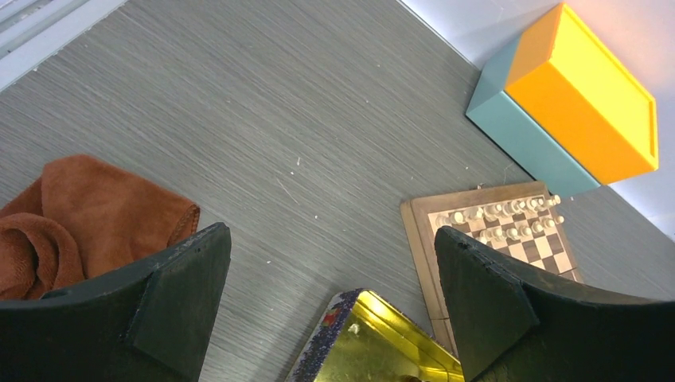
**Before grasping the brown cloth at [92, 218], should you move the gripper right?**
No

**does the tool need to go right to center on the gold tray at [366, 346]**
Yes

**How much does the wrist need to advance for the fingertips to be even with the gold tray? No need to be exact.**
1 inch

